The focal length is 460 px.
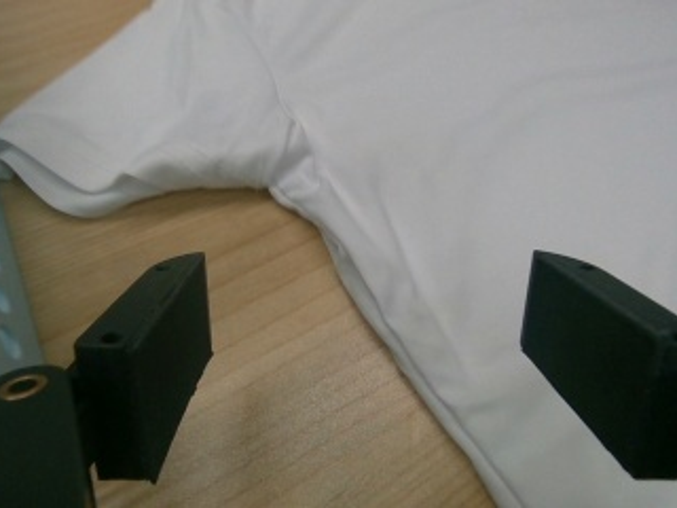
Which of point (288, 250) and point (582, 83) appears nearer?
point (288, 250)

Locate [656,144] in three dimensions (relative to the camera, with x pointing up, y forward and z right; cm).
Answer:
(4.4, 19.1, 12.9)

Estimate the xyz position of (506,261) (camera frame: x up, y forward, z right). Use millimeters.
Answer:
(-3, 161, 58)

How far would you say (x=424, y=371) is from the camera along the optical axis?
0.141 m

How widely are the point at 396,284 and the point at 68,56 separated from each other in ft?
0.623

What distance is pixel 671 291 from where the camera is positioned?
0.159 meters

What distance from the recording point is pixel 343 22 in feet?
0.743

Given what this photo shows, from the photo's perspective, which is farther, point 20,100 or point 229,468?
point 20,100

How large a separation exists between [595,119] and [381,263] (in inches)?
4.59

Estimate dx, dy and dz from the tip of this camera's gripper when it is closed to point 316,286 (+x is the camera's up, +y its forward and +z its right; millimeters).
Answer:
(-3, 40, -12)

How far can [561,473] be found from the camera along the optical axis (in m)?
0.128

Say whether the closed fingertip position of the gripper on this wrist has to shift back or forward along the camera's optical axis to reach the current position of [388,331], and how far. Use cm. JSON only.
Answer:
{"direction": "forward", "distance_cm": 3.3}

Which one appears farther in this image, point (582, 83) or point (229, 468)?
point (582, 83)

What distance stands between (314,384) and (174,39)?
0.180 metres

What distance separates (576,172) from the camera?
182 mm

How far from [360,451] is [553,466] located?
53 millimetres

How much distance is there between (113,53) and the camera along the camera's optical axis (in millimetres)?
213

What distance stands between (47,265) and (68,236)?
1.3 centimetres

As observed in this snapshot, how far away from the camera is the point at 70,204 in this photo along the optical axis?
0.166m

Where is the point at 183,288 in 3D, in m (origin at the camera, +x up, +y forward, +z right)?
(-0.006, 0.080, -0.027)

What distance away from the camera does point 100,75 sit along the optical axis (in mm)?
205

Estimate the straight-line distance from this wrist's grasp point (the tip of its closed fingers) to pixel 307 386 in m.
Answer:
0.042

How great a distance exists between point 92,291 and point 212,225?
0.046 meters

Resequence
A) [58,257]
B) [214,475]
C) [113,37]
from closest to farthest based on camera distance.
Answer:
[214,475] → [58,257] → [113,37]

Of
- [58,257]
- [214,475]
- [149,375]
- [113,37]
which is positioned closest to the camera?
[149,375]

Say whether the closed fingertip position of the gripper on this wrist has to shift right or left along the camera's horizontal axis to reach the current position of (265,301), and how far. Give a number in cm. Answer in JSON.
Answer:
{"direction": "left", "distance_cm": 2.8}

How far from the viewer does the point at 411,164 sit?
182mm
